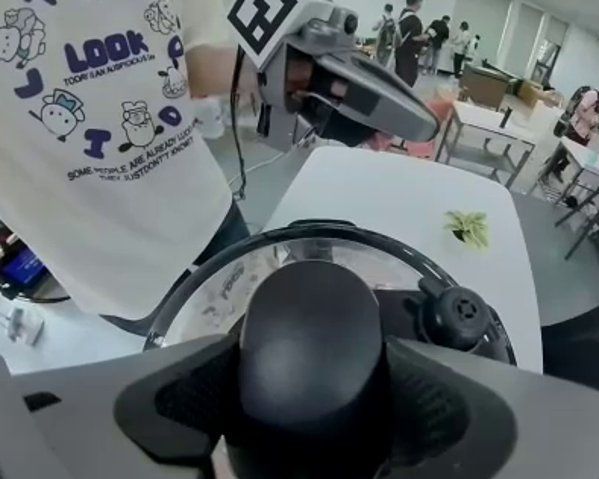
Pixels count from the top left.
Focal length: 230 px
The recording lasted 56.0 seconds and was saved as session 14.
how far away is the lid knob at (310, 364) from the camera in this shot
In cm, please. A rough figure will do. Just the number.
9
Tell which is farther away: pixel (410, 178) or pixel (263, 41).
pixel (410, 178)
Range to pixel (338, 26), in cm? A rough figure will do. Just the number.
13
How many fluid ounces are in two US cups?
16 fluid ounces
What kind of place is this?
An indoor room with tables, like a classroom or lab
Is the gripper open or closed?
Partly open, around a black rounded part
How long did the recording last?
56.0 seconds
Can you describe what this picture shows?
A gripper's jaws are on either side of a rounded black part over a clear round lid with a dark rim, with a white table, a small green plant, a person in a printed white shirt and other people in the background.
